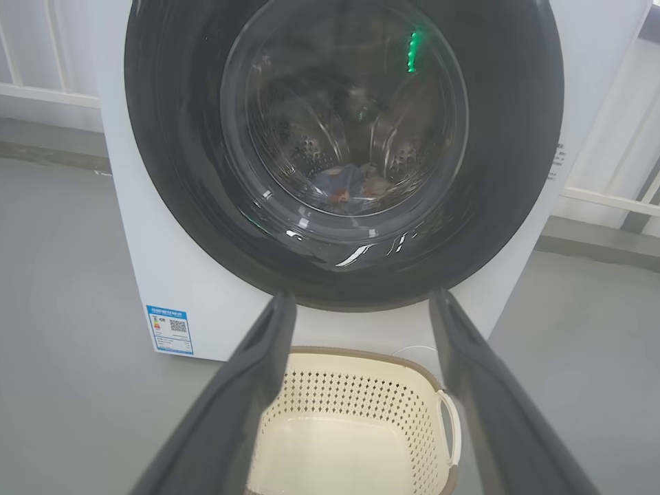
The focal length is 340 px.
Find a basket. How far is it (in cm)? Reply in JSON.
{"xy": [352, 423], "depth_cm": 56.0}
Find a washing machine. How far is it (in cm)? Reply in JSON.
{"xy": [437, 131], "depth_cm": 40.6}
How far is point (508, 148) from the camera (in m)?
0.36
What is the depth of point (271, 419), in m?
0.53
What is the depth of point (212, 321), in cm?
54.6
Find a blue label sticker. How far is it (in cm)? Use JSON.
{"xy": [168, 320], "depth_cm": 54.9}
